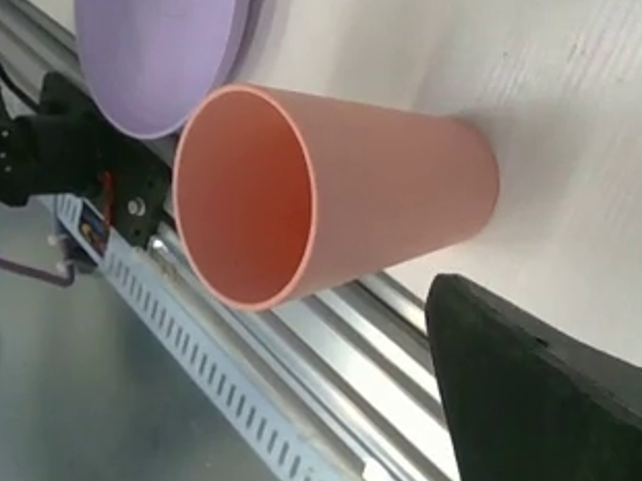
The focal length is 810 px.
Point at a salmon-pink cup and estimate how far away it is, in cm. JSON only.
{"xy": [322, 220], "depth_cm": 27.8}
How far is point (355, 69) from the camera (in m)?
0.431
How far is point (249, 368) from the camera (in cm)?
50.5
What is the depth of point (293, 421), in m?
0.476
